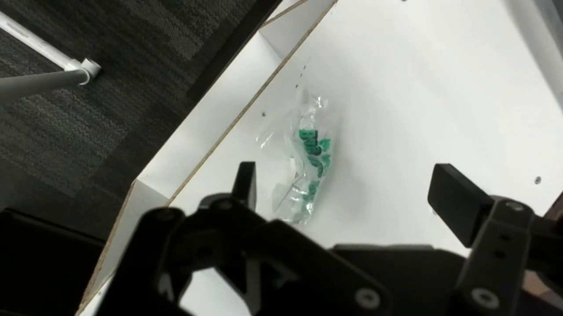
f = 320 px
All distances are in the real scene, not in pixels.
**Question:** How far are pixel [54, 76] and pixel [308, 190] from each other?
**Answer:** 63.4 cm

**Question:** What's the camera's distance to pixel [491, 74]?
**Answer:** 25.9 cm

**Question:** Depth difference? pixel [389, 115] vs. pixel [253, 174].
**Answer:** 9.4 cm

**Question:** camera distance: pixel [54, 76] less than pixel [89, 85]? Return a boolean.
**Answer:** true

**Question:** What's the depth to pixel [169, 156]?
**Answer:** 48.8 cm

